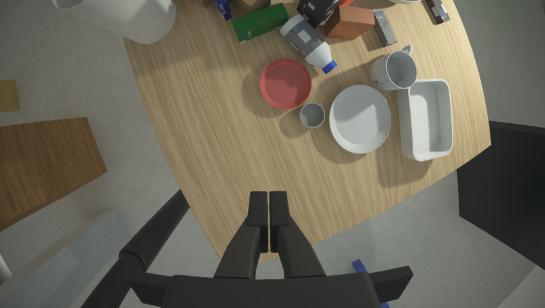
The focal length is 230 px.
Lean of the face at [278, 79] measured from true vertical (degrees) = 90
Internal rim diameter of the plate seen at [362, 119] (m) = 0.142
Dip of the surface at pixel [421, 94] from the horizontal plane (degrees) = 0
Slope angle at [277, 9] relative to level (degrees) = 0
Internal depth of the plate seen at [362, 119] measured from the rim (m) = 0.014
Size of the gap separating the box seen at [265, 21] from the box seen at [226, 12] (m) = 0.029
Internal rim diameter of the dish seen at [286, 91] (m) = 0.099
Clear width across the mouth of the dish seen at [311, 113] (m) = 0.047
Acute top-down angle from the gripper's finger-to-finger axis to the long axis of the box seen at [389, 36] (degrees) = 67
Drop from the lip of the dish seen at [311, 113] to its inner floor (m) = 0.017
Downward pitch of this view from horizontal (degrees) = 79
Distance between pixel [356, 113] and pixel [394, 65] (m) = 0.151
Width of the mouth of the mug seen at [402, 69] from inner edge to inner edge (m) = 0.075
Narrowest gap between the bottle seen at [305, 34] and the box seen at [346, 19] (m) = 0.019
